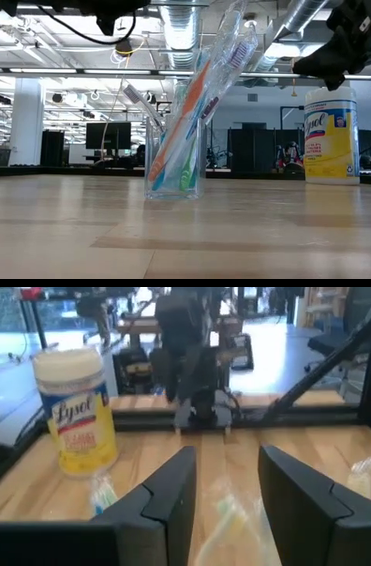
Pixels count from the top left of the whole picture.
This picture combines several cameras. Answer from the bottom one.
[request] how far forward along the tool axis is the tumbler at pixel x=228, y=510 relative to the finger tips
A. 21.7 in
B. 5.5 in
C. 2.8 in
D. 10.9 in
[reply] D. 10.9 in
